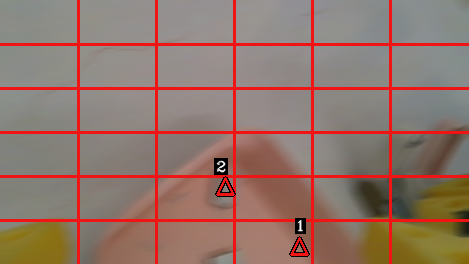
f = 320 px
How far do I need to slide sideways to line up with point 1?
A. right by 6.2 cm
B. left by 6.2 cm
A
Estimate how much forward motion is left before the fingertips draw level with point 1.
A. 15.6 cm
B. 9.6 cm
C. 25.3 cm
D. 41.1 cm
B
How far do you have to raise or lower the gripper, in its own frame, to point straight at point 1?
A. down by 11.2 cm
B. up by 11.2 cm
A
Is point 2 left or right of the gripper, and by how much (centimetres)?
Right by 0.9 cm.
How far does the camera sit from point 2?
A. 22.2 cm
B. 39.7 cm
A
